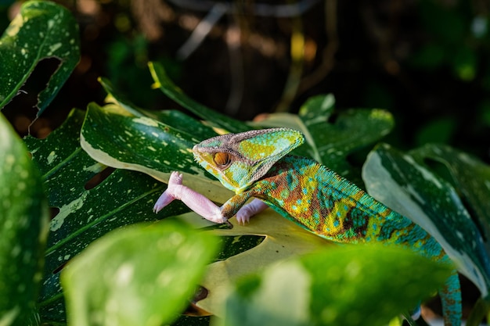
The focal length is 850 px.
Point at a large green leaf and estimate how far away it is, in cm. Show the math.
Pixel: (175, 155)
Opposite edges: (91, 105), (276, 260)
Apparent size = √((276 − 91)² + (260 − 105)²) = 241 px
Physical size ≈ 15.5 cm
Depth = focal length × physical size ÷ apparent size = 850 × 15.5 ÷ 241 = 54.7 cm
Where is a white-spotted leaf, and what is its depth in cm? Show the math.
Pixel: (84, 202)
Opposite edges: (61, 320), (83, 112)
Apparent size = √((83 − 61)² + (320 − 112)²) = 209 px
Physical size ≈ 13.1 cm
Depth = focal length × physical size ÷ apparent size = 850 × 13.1 ÷ 209 = 53.3 cm
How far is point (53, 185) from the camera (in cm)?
53.4
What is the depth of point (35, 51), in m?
0.56
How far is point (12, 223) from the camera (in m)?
0.35
